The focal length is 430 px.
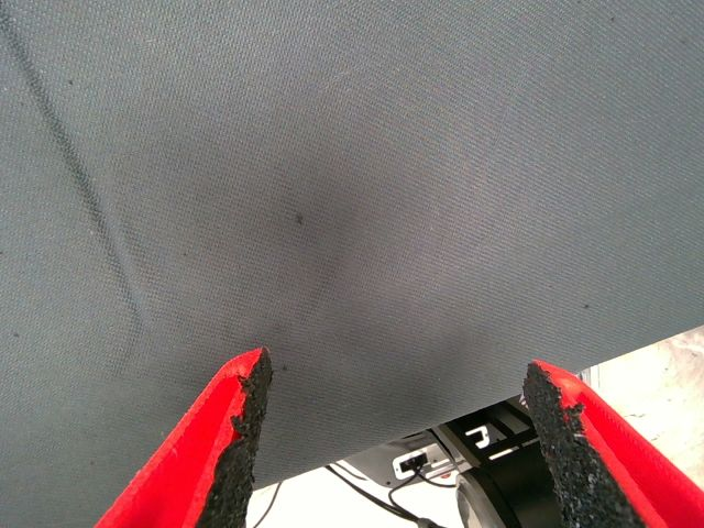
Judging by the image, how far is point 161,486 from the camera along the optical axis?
6.3 cm

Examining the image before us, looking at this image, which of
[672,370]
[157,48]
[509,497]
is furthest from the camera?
[672,370]

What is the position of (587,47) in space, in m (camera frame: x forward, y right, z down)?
(0.123, 0.066, -0.064)

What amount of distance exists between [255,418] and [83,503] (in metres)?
0.076

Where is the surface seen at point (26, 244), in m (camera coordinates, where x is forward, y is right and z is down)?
(0.103, -0.081, -0.006)

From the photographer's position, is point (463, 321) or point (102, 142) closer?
point (102, 142)

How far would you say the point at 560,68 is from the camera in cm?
12.3

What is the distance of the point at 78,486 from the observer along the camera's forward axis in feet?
0.410

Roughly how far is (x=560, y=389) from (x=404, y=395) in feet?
0.225

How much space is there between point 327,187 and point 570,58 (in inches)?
3.15

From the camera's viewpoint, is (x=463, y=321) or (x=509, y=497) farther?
(x=509, y=497)

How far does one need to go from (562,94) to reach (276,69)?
3.27 inches

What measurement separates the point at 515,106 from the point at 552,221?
39 mm

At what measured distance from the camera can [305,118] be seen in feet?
0.360

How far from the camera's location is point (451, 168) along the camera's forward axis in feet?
0.406

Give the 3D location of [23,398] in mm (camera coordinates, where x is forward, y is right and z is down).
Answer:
(114, -90, 35)

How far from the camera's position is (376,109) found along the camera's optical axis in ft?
0.372

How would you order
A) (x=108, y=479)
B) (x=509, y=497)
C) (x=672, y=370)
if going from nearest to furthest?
(x=108, y=479)
(x=509, y=497)
(x=672, y=370)

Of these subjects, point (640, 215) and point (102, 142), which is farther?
point (640, 215)

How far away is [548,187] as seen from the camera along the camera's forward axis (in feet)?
0.438

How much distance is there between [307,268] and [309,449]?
0.205 ft

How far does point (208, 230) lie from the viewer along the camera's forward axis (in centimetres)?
11.2

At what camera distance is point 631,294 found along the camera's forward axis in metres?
0.155
